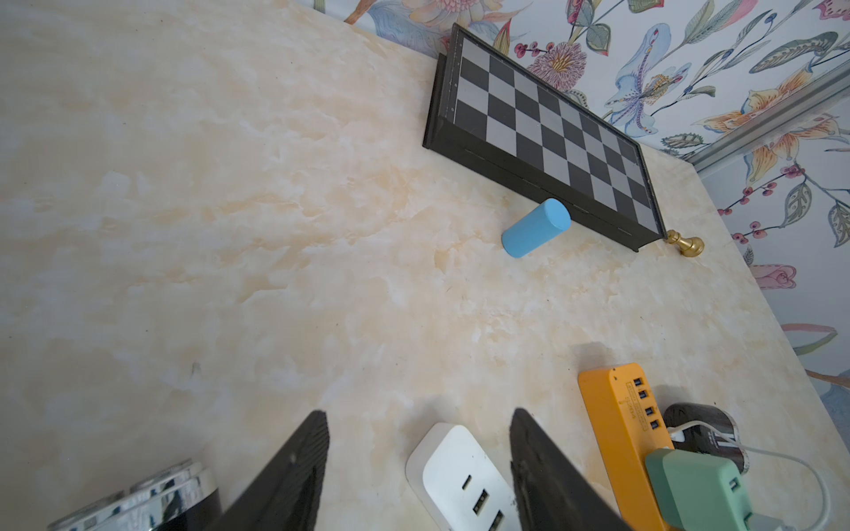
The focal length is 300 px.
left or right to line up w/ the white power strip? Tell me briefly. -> Right, I think.
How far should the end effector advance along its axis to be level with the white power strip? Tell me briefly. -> 1.3 in along the approach axis.
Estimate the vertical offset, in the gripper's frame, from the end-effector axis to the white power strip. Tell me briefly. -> Shift 3.9 in down to line up.
